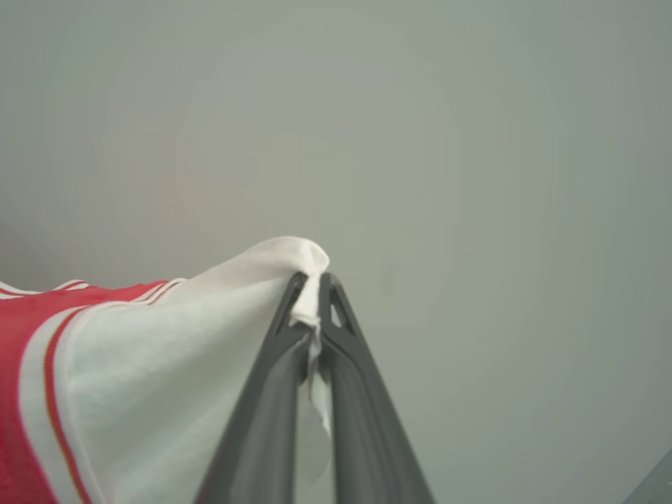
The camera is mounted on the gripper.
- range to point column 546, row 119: 30 cm
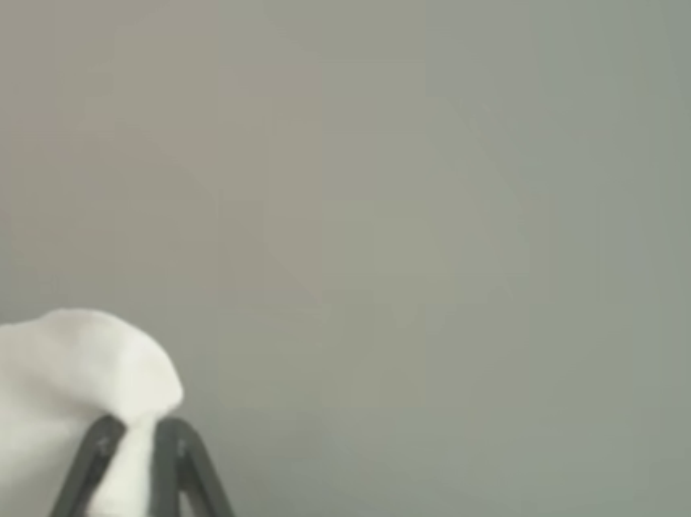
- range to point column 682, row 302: 41 cm
